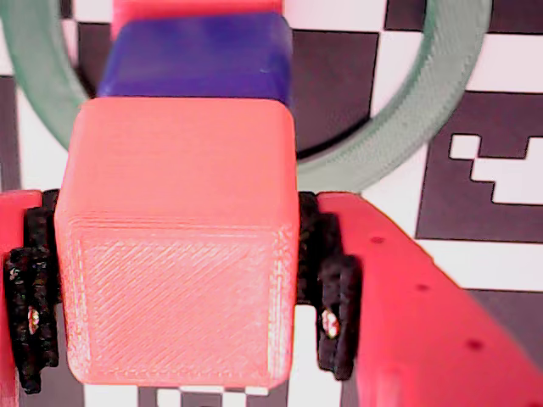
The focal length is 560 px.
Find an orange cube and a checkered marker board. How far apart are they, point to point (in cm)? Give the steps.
Orange cube: at (176, 216), depth ≈ 10.1 cm
Checkered marker board: at (467, 195), depth ≈ 23.0 cm
Difference across the image ≈ 9.4 cm
Depth difference = 23.0 - 10.1 = 12.9 cm
Total distance = √(difference across the image² + depth difference²) = √(9.4² + 12.9²) = 16.0 cm
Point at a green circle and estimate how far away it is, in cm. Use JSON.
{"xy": [425, 102], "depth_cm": 21.5}
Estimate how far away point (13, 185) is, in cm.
24.1
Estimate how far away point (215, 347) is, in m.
0.110
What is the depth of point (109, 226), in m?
0.099
